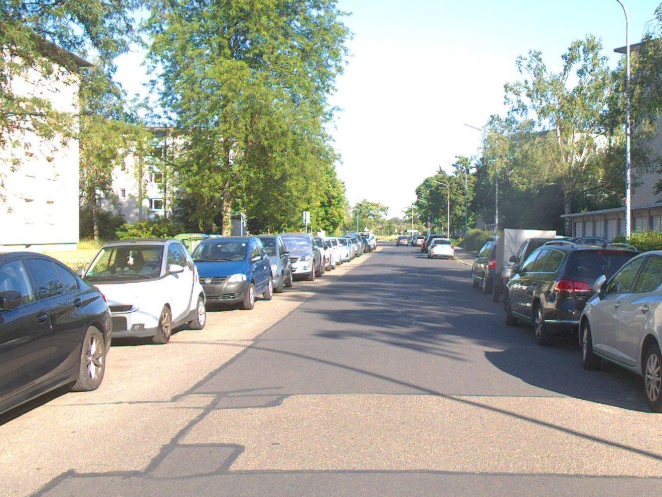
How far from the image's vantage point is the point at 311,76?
57965mm

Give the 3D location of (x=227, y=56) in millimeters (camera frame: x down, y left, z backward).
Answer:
(-12268, 6911, -54915)

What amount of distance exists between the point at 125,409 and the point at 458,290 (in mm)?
16205

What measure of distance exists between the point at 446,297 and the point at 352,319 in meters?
5.81

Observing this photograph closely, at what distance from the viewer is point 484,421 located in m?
6.69

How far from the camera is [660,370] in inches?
286

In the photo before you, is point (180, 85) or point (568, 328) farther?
point (180, 85)

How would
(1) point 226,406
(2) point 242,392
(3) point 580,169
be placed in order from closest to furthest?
(1) point 226,406 < (2) point 242,392 < (3) point 580,169

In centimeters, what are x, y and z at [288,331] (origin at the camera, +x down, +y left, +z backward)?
(130, 69, -1348)

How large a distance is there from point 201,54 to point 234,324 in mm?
40108

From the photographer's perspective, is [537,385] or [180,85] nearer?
[537,385]

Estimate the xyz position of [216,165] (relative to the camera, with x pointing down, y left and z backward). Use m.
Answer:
(-5.40, 7.78, -56.13)

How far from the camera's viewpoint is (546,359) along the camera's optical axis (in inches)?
401

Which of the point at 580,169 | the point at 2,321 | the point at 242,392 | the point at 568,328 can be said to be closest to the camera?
the point at 2,321

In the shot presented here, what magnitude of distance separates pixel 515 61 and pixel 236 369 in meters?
54.6

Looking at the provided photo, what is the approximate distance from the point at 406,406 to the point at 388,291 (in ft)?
47.3

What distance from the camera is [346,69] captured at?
195 ft

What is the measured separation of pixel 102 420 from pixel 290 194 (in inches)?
2271

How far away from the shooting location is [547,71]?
58.8m

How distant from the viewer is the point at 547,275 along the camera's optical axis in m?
11.4

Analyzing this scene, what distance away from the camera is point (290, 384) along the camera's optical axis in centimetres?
854

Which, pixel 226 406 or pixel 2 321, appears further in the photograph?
pixel 226 406

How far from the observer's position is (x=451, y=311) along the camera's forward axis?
16793 mm
